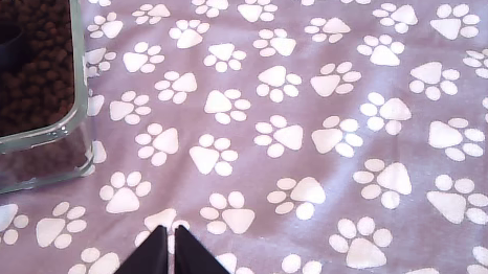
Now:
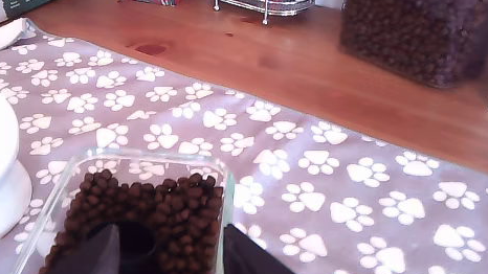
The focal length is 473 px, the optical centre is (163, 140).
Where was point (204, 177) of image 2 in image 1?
out of view
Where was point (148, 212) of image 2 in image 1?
[13, 18]
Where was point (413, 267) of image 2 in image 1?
[234, 2]
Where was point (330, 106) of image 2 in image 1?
out of view
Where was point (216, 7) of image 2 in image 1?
out of view
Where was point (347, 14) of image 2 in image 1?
out of view
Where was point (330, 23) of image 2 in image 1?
out of view
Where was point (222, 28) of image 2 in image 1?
out of view
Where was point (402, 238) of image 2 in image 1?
out of view
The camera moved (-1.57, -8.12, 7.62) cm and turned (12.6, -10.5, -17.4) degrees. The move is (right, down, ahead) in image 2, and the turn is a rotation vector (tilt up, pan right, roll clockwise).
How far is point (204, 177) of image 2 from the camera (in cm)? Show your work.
Match in image 1: out of view, so can't triangulate
Depth ≈ 33.0 cm
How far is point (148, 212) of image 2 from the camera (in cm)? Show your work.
Match in image 1: (13, 18)
Lens distortion: small
Corrected for the turn = (13, 18) rotated by (-12.6, 10.5, 17.4) degrees = (132, 102)
Parallax in y = 102 − 212 = -110 px
Pixels from centre = 102 − 140 = -38 px
Depth = (focal length × move down − pixels from centre × move ahead) / parallax = (473 × (-8.12) − (-38) × 7.62) / (-110) = (-3840.76 − (-289.56)) / (-110) = -3551.2 / (-110) = 32.3 cm
